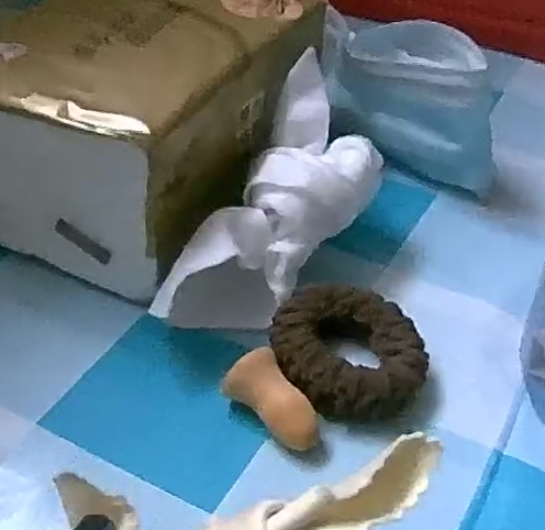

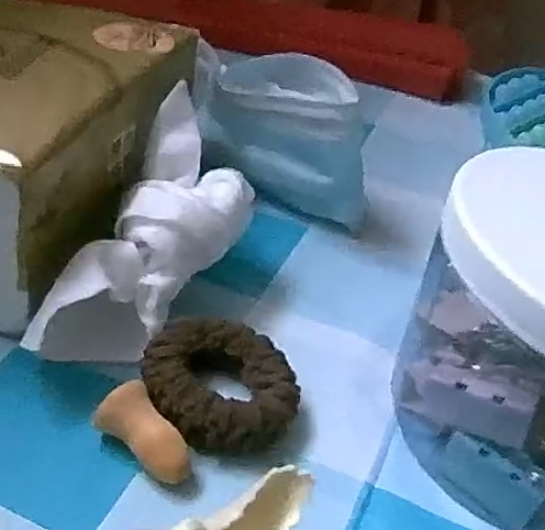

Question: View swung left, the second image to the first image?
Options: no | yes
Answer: yes

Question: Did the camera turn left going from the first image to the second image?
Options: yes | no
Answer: no

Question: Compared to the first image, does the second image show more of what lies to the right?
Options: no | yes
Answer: yes

